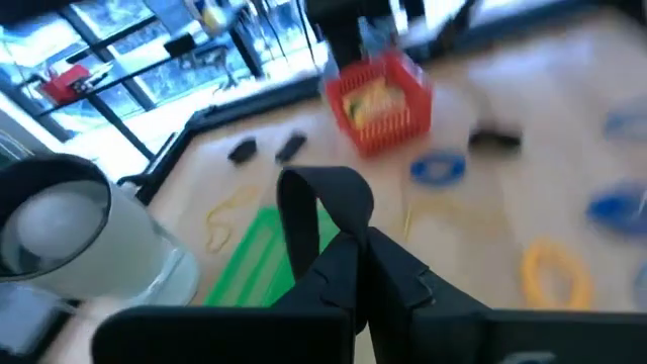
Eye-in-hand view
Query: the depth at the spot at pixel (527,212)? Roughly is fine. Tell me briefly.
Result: Around 28 cm.
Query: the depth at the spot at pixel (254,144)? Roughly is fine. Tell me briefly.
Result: Around 54 cm.
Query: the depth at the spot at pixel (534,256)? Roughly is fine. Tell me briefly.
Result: Around 25 cm.
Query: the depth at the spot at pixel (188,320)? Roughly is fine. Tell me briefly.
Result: Around 3 cm.
